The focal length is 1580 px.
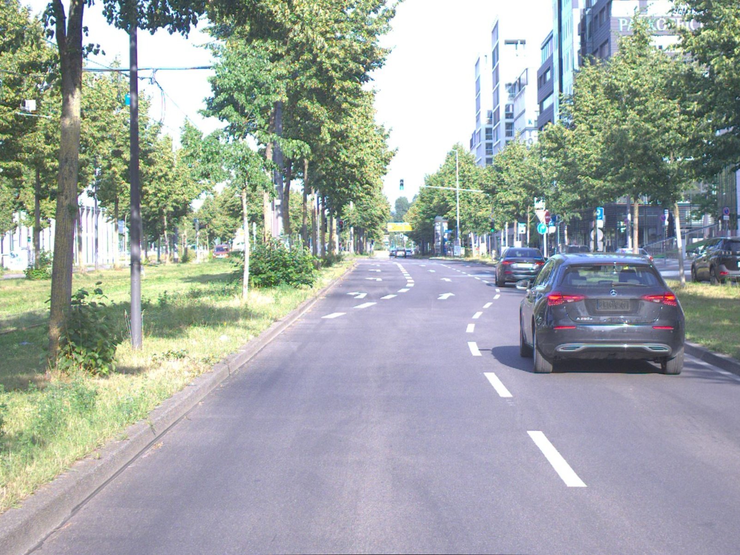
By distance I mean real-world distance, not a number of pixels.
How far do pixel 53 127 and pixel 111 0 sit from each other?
40.6 m

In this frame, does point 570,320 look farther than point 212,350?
No

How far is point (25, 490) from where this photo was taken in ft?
28.6

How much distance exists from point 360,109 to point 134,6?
37.6m

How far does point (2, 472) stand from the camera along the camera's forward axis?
9.17 meters

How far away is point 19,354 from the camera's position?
67.0ft

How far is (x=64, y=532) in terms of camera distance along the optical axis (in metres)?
8.45

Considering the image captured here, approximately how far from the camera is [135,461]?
10.8 meters

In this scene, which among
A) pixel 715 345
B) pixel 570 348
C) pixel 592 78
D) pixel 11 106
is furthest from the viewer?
pixel 592 78

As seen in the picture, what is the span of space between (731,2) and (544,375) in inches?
683

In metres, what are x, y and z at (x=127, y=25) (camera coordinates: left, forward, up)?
(2.60, 17.06, 2.69)

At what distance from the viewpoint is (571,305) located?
1796cm

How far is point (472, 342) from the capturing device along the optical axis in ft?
79.4

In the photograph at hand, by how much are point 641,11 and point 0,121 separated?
2233 cm

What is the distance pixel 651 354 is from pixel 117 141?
197 feet

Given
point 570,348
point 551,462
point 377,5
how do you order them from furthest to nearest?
point 377,5, point 570,348, point 551,462

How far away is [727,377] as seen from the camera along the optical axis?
18464 millimetres

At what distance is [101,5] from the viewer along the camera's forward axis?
54.5 feet

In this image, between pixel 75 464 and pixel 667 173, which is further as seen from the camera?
pixel 667 173

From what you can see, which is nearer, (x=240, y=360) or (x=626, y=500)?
(x=626, y=500)

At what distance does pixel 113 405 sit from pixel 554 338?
7.00 meters

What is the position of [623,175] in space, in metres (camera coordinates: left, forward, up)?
(-8.57, 53.50, 3.45)

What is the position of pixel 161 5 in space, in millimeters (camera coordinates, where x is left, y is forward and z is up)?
(2271, 17295, 2949)
